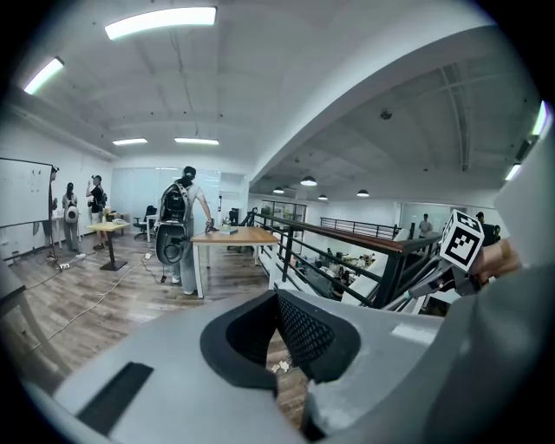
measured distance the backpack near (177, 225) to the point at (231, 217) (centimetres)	447
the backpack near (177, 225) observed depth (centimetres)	121
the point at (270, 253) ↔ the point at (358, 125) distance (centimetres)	381
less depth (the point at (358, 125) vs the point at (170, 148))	point at (358, 125)
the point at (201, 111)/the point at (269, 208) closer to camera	point at (201, 111)
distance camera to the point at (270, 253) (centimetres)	261
